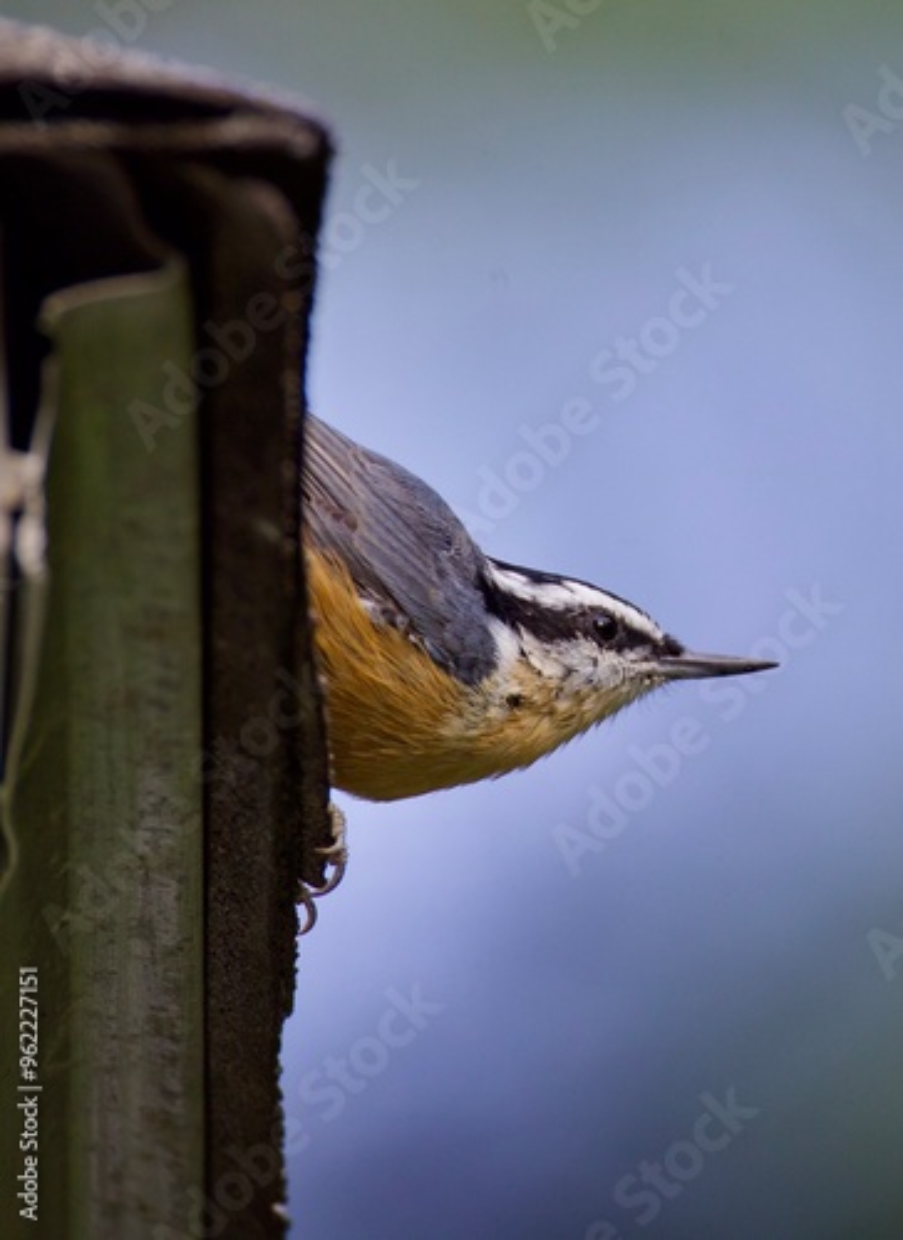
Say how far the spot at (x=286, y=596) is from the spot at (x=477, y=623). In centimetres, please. 15 centimetres
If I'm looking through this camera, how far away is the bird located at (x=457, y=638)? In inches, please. 14 inches
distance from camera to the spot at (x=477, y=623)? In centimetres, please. 36 centimetres
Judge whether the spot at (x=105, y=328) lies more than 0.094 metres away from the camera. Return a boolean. True
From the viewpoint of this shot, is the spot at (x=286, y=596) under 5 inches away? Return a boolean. False
